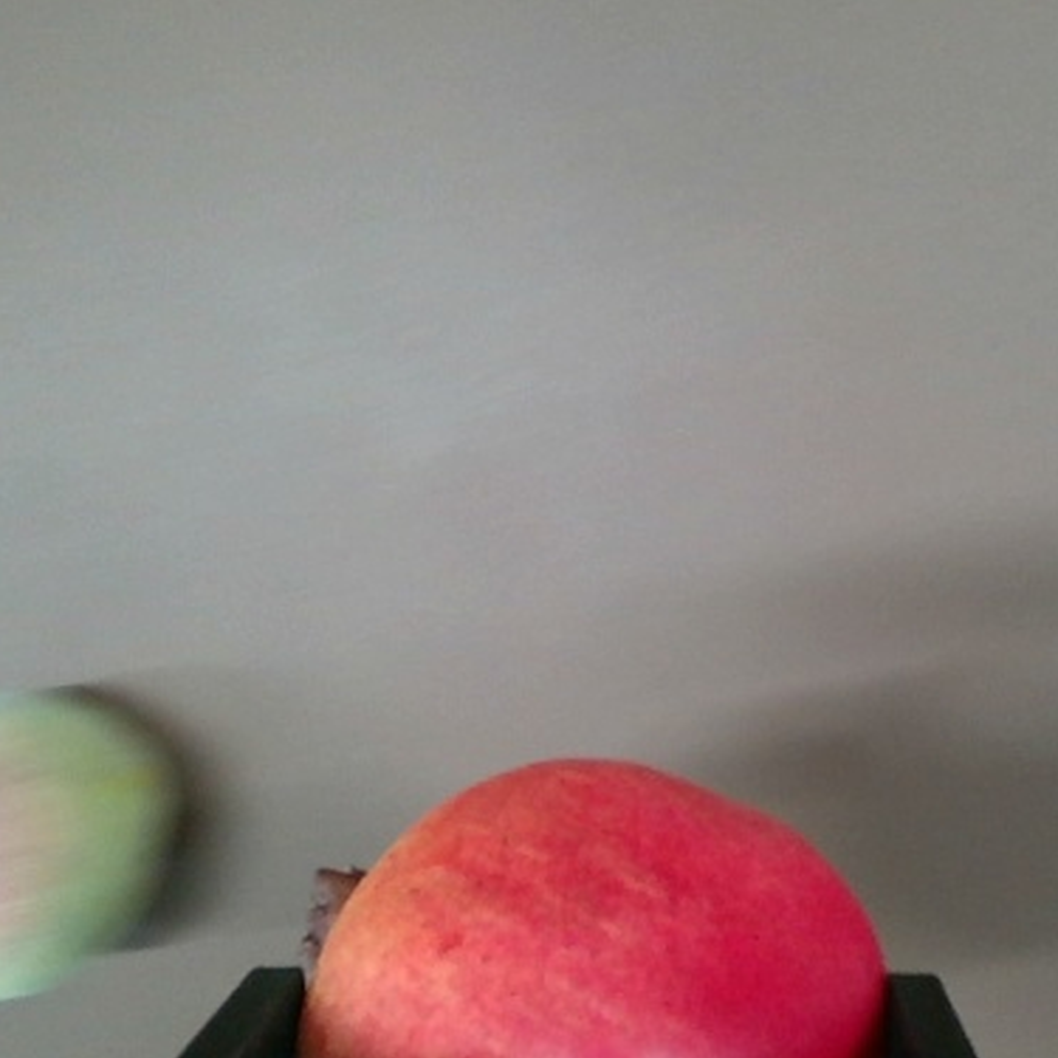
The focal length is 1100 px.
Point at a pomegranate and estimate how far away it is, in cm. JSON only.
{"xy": [591, 1031], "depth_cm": 12.3}
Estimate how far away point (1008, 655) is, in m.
0.290
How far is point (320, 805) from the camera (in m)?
0.314
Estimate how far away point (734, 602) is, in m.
0.295
